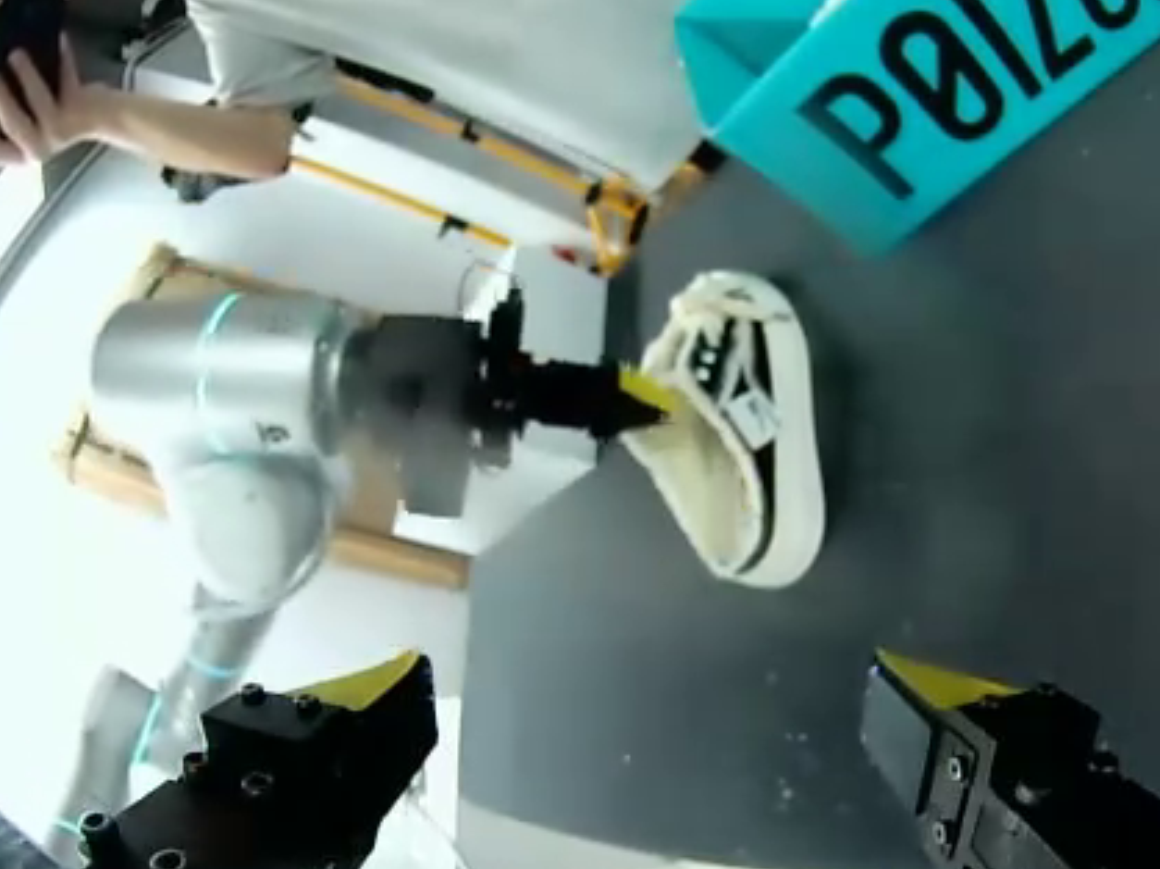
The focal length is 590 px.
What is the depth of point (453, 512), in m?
0.30
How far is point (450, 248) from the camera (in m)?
2.16
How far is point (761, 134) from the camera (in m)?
0.30
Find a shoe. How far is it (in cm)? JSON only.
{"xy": [736, 453], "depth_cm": 35.0}
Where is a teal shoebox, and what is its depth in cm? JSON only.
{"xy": [839, 106], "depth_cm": 28.0}
